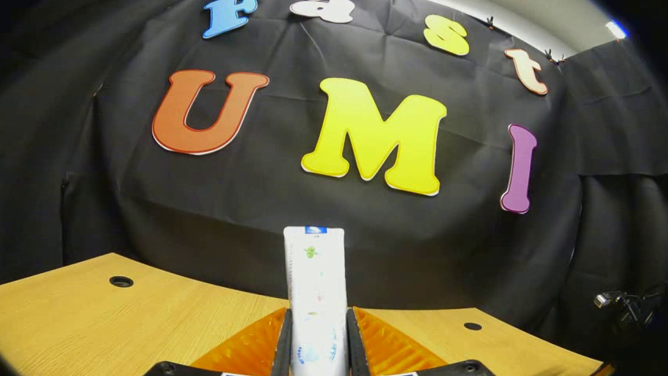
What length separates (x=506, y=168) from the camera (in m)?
0.59

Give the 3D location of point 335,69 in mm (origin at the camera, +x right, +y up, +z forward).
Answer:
(6, 349, 586)

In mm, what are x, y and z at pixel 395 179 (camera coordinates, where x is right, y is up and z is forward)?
(140, 23, 560)

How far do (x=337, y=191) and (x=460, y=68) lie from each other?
59.6cm

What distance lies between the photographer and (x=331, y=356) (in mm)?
94

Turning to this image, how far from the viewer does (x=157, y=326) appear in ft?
0.81

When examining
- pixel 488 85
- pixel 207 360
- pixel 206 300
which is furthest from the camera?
pixel 488 85

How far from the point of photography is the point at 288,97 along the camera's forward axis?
56.4cm

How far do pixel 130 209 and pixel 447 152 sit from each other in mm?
788

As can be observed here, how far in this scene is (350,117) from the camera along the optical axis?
0.57 metres

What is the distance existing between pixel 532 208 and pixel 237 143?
2.824 feet

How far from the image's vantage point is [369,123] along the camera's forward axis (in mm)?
573

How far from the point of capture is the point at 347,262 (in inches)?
20.80

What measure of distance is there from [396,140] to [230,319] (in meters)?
0.55

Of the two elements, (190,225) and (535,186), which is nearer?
(190,225)

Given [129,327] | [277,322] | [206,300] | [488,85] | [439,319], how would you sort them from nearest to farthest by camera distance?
[277,322] → [129,327] → [206,300] → [439,319] → [488,85]

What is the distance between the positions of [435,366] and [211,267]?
53.6 cm

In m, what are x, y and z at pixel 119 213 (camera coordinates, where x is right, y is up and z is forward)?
(-0.518, -0.055, 0.441)

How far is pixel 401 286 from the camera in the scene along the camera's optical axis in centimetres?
55.6

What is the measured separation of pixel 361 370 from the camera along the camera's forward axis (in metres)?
0.07

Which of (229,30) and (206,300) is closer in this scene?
(206,300)

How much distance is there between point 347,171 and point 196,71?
1.646 feet

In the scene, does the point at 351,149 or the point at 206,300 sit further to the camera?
the point at 351,149
